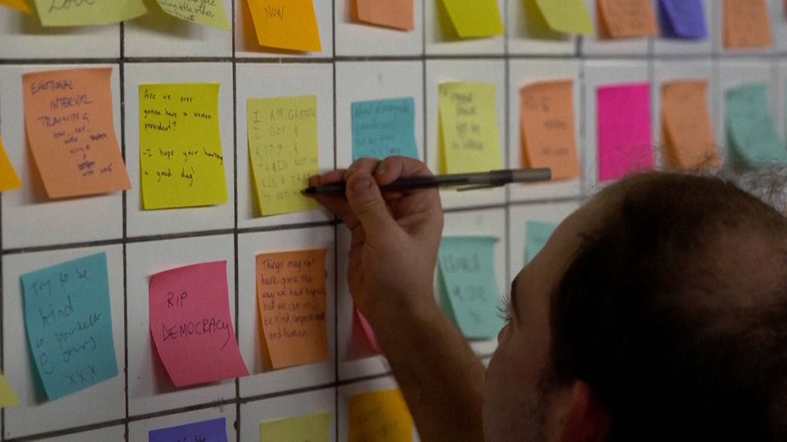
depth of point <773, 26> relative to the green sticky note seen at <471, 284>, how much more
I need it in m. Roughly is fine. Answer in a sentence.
Relative to the green sticky note seen at <471, 284>, point <773, 26> is further back by 0.24 metres.
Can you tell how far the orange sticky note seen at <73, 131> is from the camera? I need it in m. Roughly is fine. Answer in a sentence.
From the look of it, the orange sticky note seen at <73, 131> is 1.06 metres from the camera.
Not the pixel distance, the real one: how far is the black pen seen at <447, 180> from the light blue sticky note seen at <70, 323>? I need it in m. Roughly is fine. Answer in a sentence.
The Euclidean distance from the black pen seen at <447, 180> to the light blue sticky note seen at <70, 323> measures 0.27 metres.
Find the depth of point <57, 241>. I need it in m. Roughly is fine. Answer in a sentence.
The range from the camera to point <57, 241> is 1.06 metres.
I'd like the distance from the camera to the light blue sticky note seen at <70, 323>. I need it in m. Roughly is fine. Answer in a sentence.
The picture puts the light blue sticky note seen at <70, 323> at a depth of 1.06 metres.
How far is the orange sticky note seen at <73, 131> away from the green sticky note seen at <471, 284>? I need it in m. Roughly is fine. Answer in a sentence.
Going straight from the orange sticky note seen at <73, 131> to the green sticky note seen at <471, 284> covers 0.34 metres.
